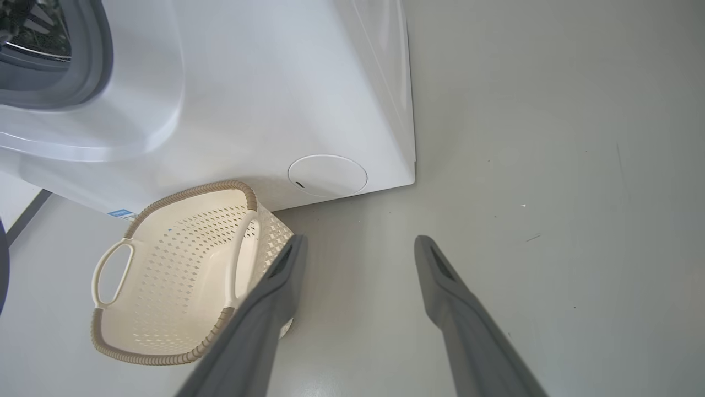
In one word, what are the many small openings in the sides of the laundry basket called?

Holes

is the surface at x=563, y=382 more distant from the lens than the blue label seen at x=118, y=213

no

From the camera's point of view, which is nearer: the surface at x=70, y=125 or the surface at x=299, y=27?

surface at x=299, y=27

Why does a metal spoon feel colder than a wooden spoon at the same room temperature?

Metal conducts heat away from your hand faster than wood does.

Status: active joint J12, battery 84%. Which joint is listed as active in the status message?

Joint J12

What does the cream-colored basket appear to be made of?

It appears to be made of plastic.

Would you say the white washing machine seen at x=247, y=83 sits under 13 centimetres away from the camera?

no

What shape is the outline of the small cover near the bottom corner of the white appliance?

Round, like an oval

